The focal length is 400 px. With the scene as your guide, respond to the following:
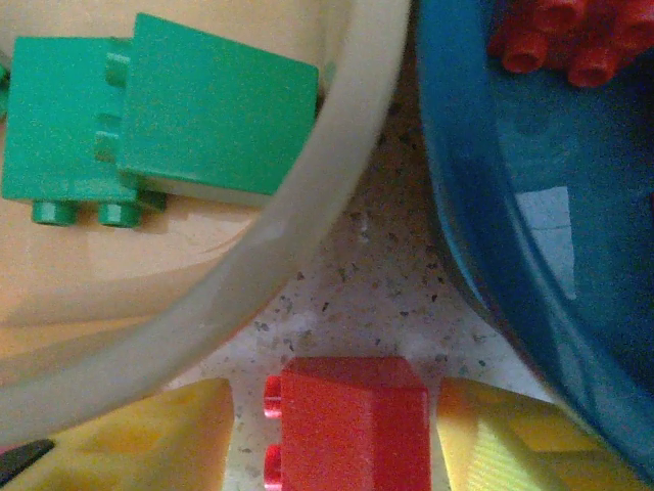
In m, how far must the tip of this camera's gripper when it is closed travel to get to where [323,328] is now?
0.017

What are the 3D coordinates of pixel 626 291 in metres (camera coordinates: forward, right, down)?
(0.096, 0.072, 0.010)

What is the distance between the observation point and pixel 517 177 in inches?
3.91

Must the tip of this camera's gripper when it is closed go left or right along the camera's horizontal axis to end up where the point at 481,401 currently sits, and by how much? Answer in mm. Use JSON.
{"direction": "right", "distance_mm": 28}

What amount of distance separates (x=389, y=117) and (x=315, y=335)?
0.059 meters

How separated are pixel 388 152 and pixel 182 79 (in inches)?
2.03

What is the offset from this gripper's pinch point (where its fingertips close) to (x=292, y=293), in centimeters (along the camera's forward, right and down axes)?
(0.9, -1.1, -2.4)

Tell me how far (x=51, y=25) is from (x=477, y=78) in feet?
0.409

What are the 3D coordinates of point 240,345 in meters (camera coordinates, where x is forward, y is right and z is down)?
(0.102, -0.022, 0.024)

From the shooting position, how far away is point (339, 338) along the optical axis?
0.331 feet

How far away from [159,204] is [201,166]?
0.027m

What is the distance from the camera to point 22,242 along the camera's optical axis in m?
0.104

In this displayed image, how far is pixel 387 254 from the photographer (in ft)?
0.335

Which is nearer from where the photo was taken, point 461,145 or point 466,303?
point 461,145

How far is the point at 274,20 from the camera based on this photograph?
105 millimetres

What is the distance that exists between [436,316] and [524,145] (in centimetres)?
4.8

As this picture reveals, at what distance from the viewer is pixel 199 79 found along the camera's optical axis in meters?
0.080

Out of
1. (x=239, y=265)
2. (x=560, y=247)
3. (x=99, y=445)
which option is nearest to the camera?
(x=239, y=265)

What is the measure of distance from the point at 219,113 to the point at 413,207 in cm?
5.2

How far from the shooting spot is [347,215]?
0.338 ft

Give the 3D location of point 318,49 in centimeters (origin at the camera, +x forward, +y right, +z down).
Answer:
(10.4, -0.3, -5.2)

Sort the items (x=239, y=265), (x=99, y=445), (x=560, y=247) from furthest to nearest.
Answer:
(x=560, y=247)
(x=99, y=445)
(x=239, y=265)

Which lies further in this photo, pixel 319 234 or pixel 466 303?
pixel 466 303

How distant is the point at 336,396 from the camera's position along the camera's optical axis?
2.91 inches

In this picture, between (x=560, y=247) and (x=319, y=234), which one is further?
(x=560, y=247)

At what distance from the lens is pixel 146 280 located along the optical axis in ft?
0.330
